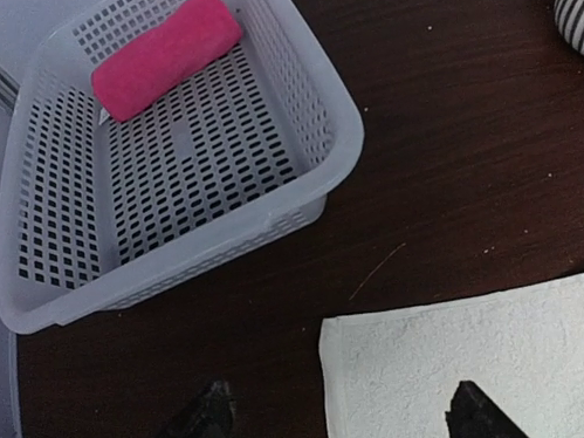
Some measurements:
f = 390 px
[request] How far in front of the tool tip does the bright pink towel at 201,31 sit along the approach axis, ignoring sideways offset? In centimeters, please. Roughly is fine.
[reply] 31 centimeters
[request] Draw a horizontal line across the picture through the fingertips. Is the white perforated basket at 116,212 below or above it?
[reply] above
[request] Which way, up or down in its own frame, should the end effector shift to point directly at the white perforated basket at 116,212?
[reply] down
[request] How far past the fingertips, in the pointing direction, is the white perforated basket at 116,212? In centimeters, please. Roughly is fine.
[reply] 23 centimeters
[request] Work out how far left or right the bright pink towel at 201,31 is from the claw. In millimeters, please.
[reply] left 132 millimeters
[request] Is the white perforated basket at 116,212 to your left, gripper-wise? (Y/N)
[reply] Y
